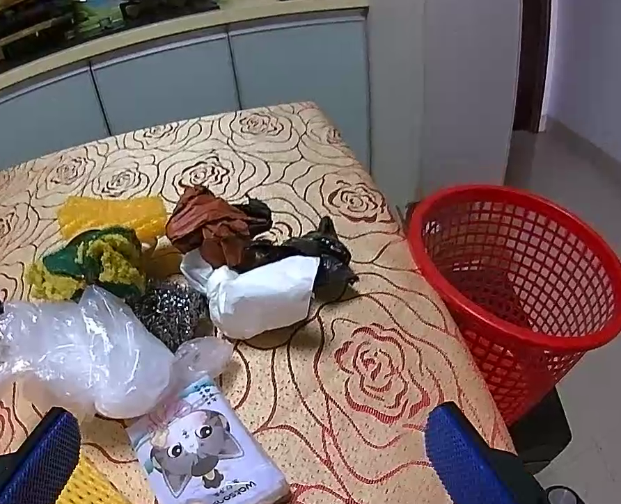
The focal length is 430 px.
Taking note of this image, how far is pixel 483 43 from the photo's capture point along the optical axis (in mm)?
903

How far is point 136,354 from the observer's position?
180mm

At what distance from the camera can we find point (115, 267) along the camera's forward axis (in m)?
0.201

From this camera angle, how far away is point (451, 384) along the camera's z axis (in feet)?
0.756

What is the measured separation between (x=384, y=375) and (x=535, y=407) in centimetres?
28.8

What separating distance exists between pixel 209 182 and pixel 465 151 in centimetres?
87.1

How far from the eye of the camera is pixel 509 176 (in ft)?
5.772

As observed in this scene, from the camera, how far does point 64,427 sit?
0.292 feet

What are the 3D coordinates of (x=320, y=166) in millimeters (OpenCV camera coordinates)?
(11, -88, 436)

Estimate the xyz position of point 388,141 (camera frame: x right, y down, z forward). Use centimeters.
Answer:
(23.0, -32.0, 120.2)

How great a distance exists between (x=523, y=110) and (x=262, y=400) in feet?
7.939

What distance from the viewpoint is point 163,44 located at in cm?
95.2

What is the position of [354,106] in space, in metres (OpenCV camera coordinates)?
(0.138, -0.432, 1.216)

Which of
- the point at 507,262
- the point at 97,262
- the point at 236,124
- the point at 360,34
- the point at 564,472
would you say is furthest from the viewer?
the point at 360,34

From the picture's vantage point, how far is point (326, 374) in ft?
0.792

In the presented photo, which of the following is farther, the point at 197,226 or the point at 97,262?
the point at 197,226

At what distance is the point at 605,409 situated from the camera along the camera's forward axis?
2.885 ft

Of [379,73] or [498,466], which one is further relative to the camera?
[379,73]

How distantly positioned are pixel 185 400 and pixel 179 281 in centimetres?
10.9

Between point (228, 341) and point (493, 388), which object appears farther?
point (493, 388)

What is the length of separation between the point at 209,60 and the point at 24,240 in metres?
0.803

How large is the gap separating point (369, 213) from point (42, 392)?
0.282m

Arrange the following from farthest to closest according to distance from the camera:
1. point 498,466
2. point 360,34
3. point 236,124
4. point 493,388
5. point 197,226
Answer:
point 360,34, point 236,124, point 493,388, point 197,226, point 498,466
